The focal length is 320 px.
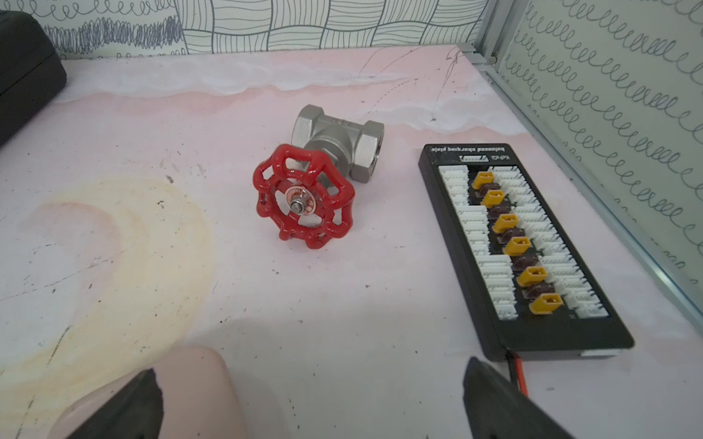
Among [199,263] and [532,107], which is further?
[532,107]

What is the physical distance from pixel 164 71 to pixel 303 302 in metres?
0.29

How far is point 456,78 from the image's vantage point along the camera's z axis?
1.197ft

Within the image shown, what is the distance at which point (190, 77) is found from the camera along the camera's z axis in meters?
0.31

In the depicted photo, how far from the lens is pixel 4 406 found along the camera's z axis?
131 millimetres

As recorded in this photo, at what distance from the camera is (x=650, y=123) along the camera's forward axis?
0.30 metres

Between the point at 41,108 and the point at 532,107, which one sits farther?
the point at 532,107

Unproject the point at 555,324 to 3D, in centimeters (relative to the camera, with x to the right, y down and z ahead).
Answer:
(10.4, 5.0, 18.2)

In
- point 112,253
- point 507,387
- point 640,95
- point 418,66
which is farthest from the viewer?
point 418,66

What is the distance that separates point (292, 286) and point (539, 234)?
154 millimetres

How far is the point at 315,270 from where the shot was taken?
197mm

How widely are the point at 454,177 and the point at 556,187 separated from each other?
9.7 centimetres

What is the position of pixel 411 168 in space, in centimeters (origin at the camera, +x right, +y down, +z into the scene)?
(4.7, -3.9, 26.4)

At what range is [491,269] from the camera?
193 millimetres

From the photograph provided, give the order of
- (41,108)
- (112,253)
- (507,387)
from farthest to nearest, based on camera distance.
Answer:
(41,108)
(112,253)
(507,387)

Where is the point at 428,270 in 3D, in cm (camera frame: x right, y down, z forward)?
(4.7, 2.9, 20.8)

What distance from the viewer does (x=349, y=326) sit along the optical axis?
0.18 metres

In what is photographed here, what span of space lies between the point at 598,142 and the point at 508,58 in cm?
14.9

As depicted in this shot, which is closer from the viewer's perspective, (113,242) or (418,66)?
(113,242)

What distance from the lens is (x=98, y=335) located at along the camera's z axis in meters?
0.16

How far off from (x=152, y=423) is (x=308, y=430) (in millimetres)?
83

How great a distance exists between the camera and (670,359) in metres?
0.20

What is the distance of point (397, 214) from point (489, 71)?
28.0cm
